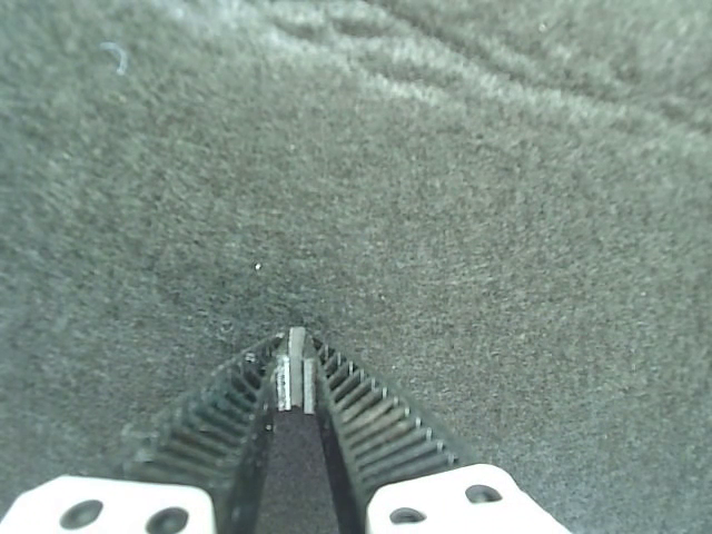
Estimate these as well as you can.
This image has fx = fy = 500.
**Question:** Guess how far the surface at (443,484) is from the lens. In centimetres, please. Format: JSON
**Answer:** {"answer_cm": 7.6}

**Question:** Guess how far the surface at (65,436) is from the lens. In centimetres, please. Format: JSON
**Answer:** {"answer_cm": 12.2}

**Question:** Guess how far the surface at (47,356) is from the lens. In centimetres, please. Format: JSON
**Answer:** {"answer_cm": 11.8}

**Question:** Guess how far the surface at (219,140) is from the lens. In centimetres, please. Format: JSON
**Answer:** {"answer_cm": 11.2}

